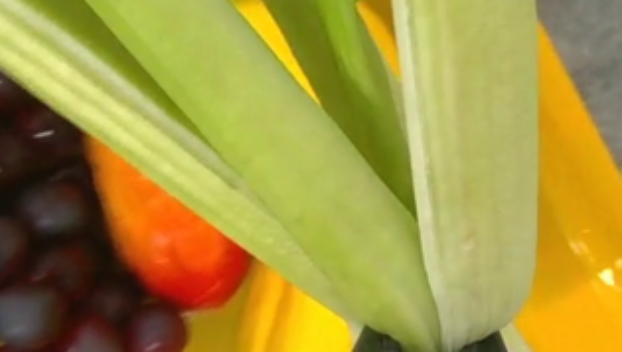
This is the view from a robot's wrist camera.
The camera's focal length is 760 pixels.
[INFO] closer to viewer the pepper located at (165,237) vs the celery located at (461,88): the celery
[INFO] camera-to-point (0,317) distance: 24 cm
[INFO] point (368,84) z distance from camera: 13 cm
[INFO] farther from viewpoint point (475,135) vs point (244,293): point (244,293)
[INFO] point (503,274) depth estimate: 12 cm
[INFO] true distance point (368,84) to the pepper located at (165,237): 15 cm
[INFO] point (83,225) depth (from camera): 27 cm
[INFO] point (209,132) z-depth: 11 cm
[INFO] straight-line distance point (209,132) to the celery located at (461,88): 4 cm
